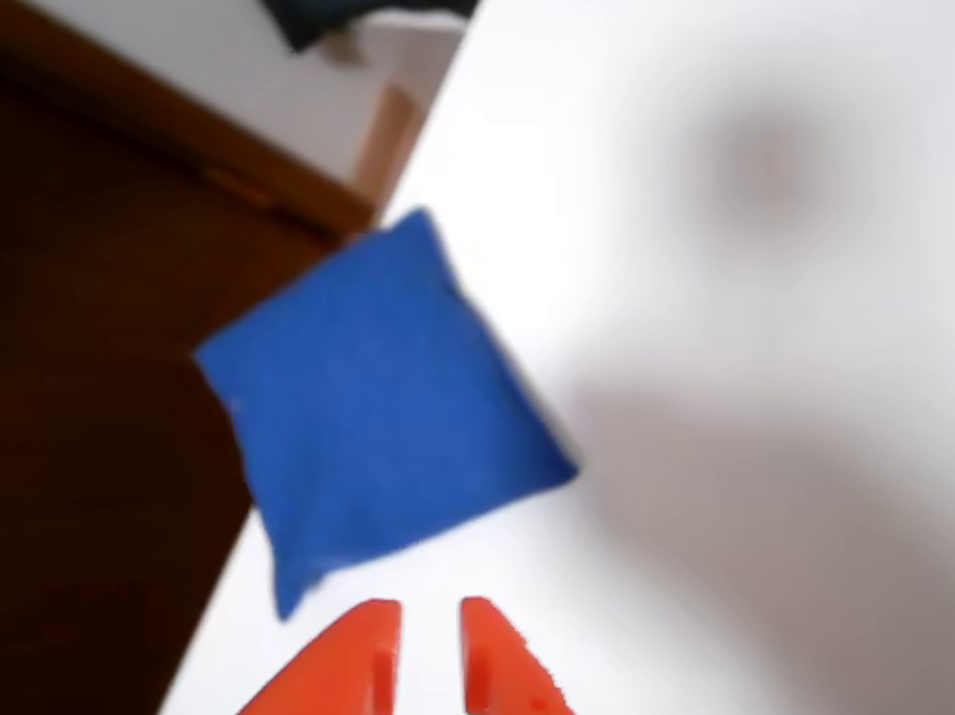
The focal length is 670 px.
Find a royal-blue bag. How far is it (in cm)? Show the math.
Position in the image: (373, 406)
Opposite edges: (299, 281), (425, 539)
Apparent size = √((425 − 299)² + (539 − 281)²) = 287 px
True size ≈ 8.9 cm
Depth = focal length × true size ÷ apparent size = 670 × 8.9 ÷ 287 = 20.8 cm
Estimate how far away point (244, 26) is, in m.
0.686
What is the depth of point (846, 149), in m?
0.157
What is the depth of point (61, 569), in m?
0.455
